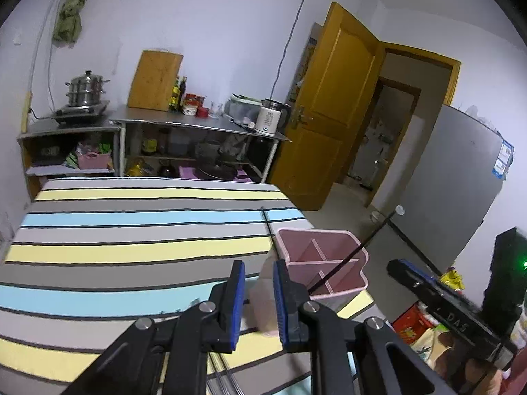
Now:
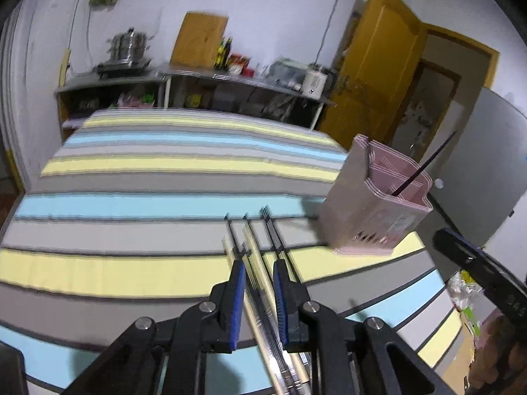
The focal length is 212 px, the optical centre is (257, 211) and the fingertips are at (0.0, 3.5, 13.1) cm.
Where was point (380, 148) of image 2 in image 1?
[308, 231]
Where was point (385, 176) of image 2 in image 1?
[310, 266]
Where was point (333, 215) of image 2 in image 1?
[266, 293]
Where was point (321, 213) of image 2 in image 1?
[252, 296]
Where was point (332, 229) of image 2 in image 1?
[264, 311]
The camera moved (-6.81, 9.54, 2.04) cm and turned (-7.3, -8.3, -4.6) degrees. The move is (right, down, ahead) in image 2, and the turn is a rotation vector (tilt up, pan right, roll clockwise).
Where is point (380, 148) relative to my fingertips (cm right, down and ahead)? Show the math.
Same point in image 1: (308, 231)
Lens distortion: too large to triangulate
Depth by eye ≈ 27.1 cm
Right of the camera ≈ 18.5 cm
Down from the camera ≈ -9.4 cm
Offset = (right, down, depth) − fingertips = (18.5, -9.4, 27.1) − (0.0, 3.5, 13.1) = (18.5, -12.9, 14.0) cm
Between the fingers? no
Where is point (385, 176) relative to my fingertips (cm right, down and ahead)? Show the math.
Same point in image 1: (310, 266)
Lens distortion: too large to triangulate
Depth by eye ≈ 24.5 cm
Right of the camera ≈ 17.1 cm
Down from the camera ≈ -4.7 cm
Offset = (right, down, depth) − fingertips = (17.1, -4.7, 24.5) − (0.0, 3.5, 13.1) = (17.1, -8.2, 11.4) cm
Between the fingers? no
